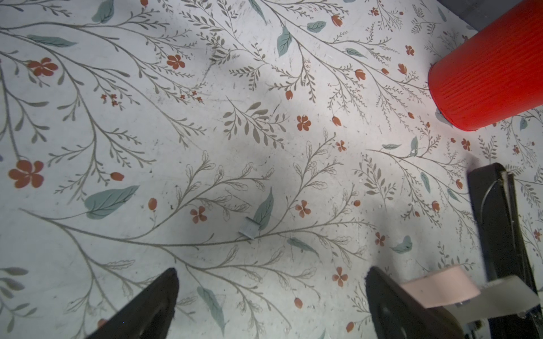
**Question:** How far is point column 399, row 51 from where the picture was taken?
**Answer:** About 26 centimeters from the camera.

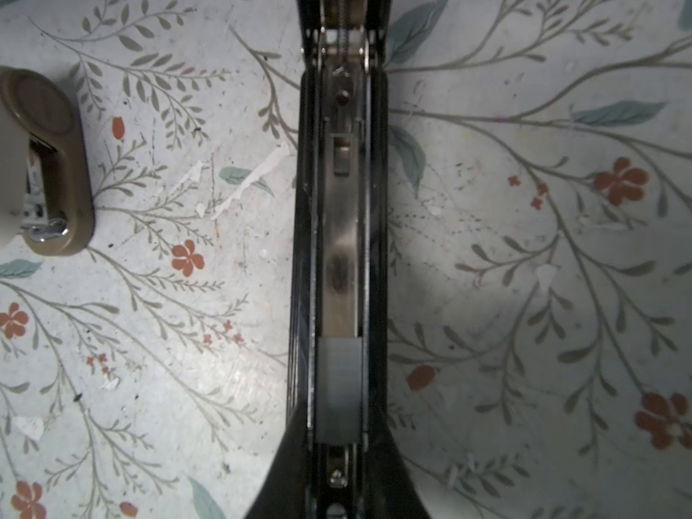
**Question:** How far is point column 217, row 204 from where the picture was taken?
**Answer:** About 12 centimeters from the camera.

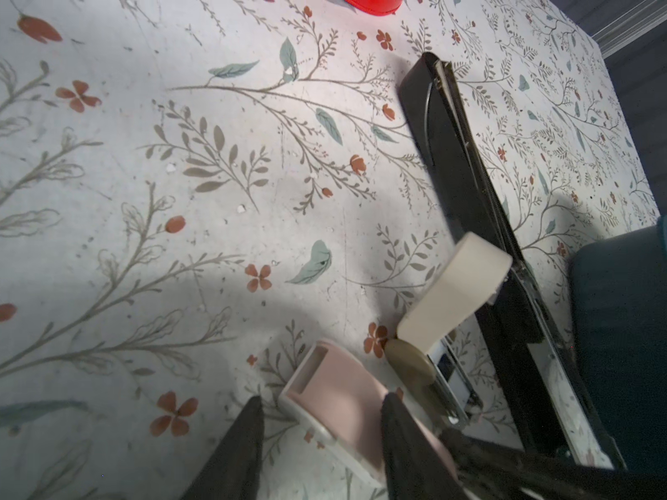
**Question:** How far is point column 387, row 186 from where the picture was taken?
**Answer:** About 18 centimeters from the camera.

